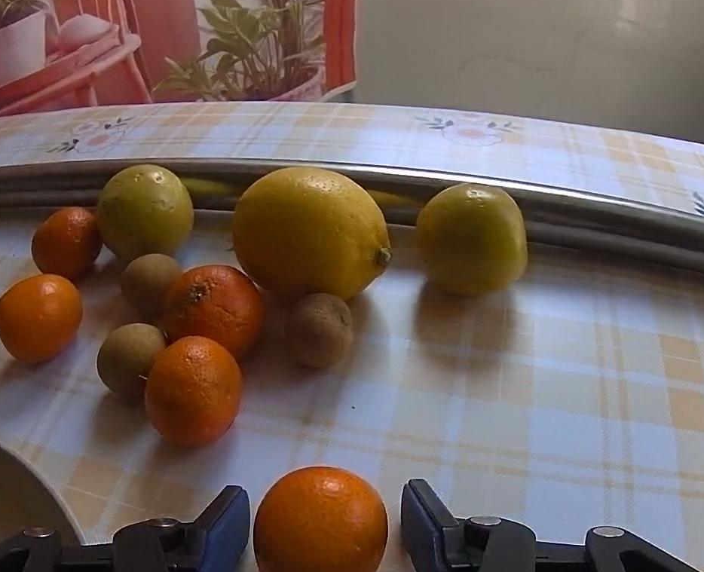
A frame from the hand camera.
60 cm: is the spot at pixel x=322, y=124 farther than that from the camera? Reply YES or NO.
NO
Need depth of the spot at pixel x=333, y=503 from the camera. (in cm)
Roughly 11.8 cm
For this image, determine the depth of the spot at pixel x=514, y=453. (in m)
Roughly 0.176 m
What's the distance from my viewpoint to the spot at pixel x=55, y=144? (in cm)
Roughly 39.4 cm
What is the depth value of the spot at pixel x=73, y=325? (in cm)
Roughly 21.6 cm
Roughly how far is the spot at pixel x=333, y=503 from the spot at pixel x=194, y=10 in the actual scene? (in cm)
Roughly 91.5 cm
